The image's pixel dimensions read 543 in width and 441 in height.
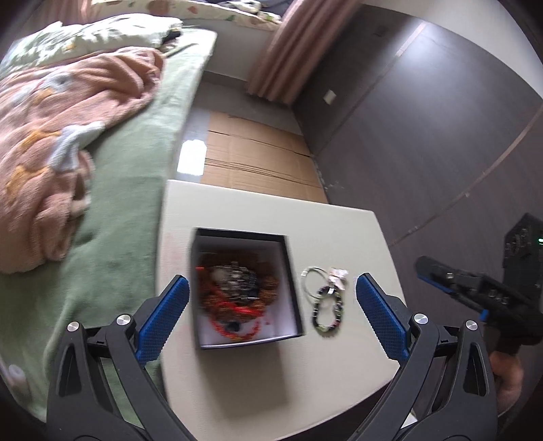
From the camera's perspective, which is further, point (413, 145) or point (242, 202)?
point (413, 145)

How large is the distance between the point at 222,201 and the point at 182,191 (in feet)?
0.203

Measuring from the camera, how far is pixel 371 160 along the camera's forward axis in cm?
90.5

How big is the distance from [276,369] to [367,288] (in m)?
0.186

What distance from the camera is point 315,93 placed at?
4.513ft

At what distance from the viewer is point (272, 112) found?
1.505 m

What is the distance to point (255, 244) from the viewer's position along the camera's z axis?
237mm

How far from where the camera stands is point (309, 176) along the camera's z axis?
123.0 cm

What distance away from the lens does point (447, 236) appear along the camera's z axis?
537 millimetres

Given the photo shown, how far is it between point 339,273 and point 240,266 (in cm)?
18.0

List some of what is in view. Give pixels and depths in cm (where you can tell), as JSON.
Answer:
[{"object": "black box", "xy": [245, 288], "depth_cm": 21.7}, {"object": "small pale tag", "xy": [338, 274], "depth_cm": 32.3}, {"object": "dark beaded bracelet", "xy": [328, 314]}, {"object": "thin silver ring", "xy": [316, 287]}, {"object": "cream table", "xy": [339, 231], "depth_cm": 38.2}]

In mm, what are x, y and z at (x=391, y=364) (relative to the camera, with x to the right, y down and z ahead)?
(218, 266, 260)

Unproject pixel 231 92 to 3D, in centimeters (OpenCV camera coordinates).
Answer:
(-31.7, -99.0, 142.6)

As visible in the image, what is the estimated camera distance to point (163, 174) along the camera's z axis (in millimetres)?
291

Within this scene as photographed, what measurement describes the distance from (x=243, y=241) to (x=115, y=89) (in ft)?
1.318

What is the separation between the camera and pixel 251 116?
4.393ft

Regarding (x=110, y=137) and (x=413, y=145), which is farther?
(x=413, y=145)
